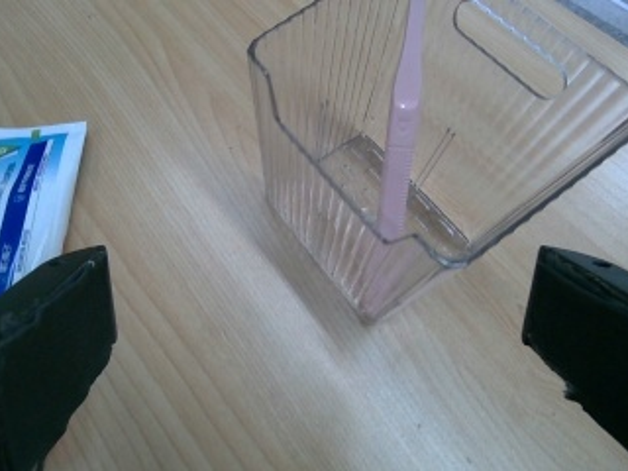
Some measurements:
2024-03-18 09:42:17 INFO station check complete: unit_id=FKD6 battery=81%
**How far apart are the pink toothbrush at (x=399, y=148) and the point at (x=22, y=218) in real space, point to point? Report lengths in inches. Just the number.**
7.3

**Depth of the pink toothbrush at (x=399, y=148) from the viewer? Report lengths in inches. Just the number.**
7.5

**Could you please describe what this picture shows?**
A clear ribbed plastic container holding a slim pink item stands on a light wood-grain surface, with a blue and white packet at the left and dark gripper fingers at both sides.

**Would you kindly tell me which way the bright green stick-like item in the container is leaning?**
The stick-like item in the container is actually pink rather than bright green, and it stands nearly upright, tilting slightly to the right at the top.

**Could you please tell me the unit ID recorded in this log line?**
The unit ID recorded in the log line is FKD6.

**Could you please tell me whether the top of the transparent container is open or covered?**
Open at the top

